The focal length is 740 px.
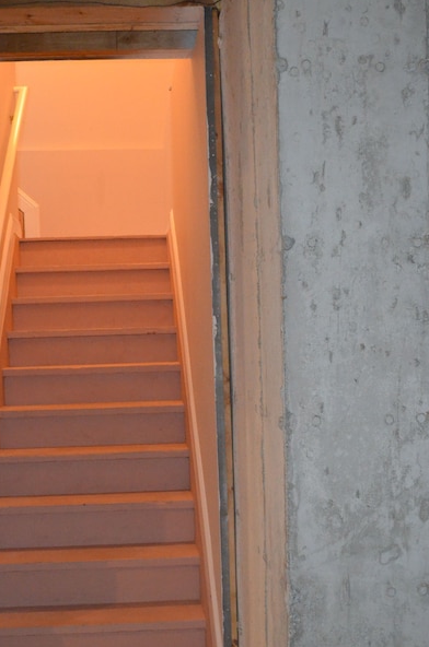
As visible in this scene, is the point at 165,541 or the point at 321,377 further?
the point at 165,541

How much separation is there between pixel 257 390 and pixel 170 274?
8.59 ft

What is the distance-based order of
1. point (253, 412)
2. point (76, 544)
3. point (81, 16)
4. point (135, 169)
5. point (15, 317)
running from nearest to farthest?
point (253, 412) → point (81, 16) → point (76, 544) → point (15, 317) → point (135, 169)

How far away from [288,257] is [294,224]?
76 millimetres

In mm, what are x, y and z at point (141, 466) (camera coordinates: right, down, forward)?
(-338, 663, 3403)

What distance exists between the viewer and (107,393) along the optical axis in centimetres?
384

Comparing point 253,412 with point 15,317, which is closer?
point 253,412

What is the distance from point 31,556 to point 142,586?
1.58 feet

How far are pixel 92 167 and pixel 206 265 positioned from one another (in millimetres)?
3844

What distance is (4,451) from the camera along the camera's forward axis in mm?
3422

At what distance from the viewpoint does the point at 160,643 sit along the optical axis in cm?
285

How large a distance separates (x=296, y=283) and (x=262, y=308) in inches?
10.8

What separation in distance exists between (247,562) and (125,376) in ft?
5.63

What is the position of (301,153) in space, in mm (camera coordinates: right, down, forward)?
(198, -387, 1746)

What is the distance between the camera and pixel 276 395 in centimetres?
182

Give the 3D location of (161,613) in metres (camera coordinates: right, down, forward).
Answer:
(-0.21, 1.15, 2.88)

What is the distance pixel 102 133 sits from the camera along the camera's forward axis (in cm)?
636

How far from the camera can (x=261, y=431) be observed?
80.4 inches

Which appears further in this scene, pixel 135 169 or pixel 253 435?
pixel 135 169

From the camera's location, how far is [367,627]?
1.75 m

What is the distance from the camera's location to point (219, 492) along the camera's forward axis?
2.61 m

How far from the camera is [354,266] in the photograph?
5.77ft

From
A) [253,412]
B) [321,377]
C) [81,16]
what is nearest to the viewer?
[321,377]
